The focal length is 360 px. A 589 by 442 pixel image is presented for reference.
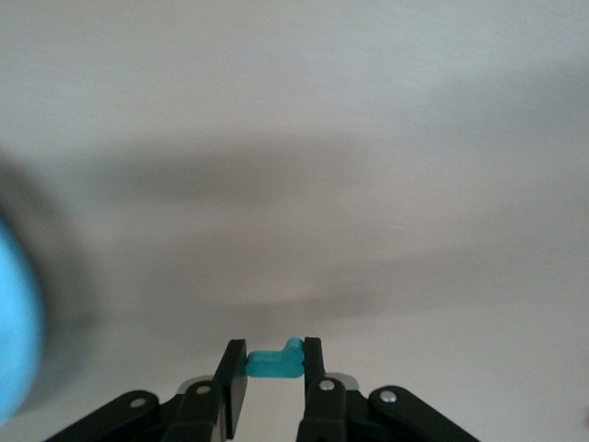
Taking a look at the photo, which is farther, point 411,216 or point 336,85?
point 411,216

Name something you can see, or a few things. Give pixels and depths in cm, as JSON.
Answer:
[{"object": "blue plate", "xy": [14, 322], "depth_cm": 18.7}]

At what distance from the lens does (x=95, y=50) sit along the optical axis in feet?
0.540

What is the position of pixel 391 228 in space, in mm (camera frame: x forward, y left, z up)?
(196, -52, -2)

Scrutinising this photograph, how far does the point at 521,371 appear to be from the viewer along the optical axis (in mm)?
229

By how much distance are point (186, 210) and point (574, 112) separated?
0.205m

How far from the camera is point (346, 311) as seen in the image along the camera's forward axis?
0.694 feet

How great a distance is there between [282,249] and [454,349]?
0.415 ft

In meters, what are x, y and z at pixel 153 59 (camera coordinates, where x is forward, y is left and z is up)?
(0.166, 0.068, 0.078)

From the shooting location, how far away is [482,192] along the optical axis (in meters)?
0.190

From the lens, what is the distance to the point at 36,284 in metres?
0.192

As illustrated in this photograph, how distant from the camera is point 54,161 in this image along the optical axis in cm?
18.0

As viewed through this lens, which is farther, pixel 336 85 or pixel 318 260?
pixel 318 260

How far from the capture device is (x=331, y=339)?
21.7 centimetres

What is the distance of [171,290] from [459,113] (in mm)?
182

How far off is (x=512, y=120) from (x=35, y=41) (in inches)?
9.12

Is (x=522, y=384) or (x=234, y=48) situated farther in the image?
(x=522, y=384)

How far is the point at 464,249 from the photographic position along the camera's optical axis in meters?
0.201
